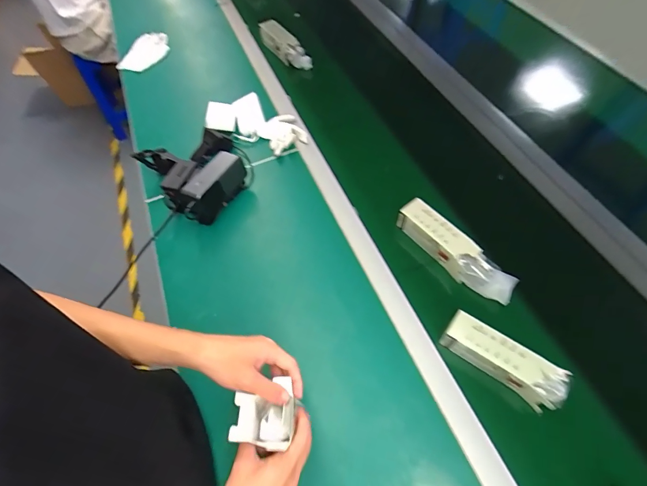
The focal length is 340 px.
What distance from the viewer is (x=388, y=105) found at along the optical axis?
1.027 m

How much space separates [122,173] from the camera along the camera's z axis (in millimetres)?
1849

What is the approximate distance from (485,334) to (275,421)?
0.320 metres

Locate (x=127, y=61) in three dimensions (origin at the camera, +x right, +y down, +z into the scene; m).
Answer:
(-0.608, -0.563, 1.062)

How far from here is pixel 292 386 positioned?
0.404 meters

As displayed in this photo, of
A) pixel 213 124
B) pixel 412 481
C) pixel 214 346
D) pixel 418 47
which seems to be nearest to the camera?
pixel 214 346

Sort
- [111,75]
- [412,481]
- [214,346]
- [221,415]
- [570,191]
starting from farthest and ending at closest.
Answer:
[111,75]
[570,191]
[221,415]
[412,481]
[214,346]

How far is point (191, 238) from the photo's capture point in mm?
685

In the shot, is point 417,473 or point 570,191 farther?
point 570,191

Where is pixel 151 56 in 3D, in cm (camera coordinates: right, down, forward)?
(-53.9, -58.4, 107.2)

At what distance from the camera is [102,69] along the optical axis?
5.590 feet

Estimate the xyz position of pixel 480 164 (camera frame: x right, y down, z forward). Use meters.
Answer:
(0.342, -0.170, 0.745)

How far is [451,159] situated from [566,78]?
24.75 inches

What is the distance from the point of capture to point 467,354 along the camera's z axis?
508 millimetres

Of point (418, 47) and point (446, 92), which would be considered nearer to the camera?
point (446, 92)

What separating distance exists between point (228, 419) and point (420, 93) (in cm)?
86.0

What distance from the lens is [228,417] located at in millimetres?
527

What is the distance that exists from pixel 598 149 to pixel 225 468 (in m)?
1.301

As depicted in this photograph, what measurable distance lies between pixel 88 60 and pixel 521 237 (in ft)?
6.391

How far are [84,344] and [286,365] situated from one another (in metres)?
0.203

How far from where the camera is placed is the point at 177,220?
2.254 feet

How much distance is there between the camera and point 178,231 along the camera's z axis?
684 mm

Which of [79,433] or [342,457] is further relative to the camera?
[342,457]
